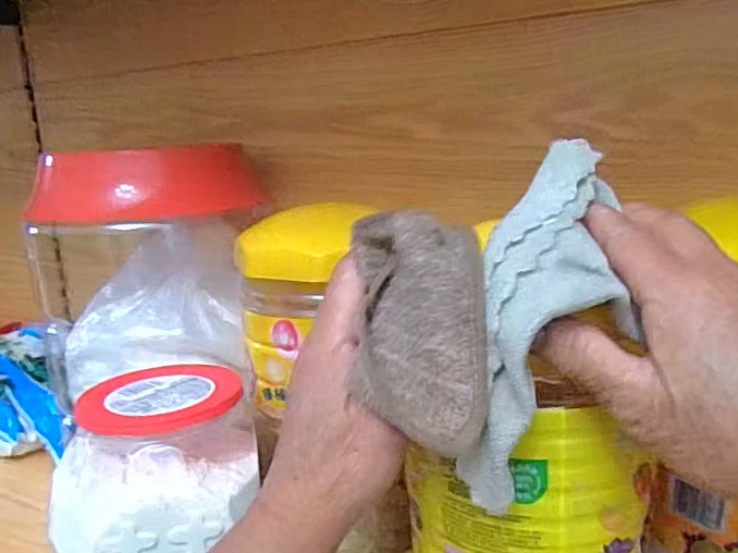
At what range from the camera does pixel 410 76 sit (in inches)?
20.90

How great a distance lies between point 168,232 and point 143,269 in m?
0.052

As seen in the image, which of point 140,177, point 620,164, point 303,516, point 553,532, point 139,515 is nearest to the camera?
point 303,516

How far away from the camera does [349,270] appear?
1.028 ft

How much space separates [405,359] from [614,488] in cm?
12.0

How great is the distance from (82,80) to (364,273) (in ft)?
1.789

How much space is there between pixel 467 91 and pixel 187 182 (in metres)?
0.241

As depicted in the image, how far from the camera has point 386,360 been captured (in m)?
0.273

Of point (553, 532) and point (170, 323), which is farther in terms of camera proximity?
point (170, 323)

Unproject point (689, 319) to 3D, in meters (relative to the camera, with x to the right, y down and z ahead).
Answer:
(0.120, 0.016, 0.234)

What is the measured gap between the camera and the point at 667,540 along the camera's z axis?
1.215 ft

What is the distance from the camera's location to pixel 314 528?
0.856ft

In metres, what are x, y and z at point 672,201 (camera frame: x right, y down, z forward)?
(0.210, -0.052, 0.433)

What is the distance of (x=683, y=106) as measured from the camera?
435mm

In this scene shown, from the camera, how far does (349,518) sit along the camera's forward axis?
26.7 centimetres

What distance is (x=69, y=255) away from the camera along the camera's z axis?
0.798 meters

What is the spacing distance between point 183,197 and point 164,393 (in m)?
0.178

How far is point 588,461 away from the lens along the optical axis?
0.287 metres

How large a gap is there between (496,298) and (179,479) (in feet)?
0.756

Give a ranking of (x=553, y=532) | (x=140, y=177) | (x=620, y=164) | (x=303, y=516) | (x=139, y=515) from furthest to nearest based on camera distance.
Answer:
(x=140, y=177), (x=620, y=164), (x=139, y=515), (x=553, y=532), (x=303, y=516)

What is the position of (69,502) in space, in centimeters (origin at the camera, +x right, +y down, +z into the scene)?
(-17.8, 13.4, 37.2)

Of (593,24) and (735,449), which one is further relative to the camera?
(593,24)

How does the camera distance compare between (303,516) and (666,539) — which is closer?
(303,516)
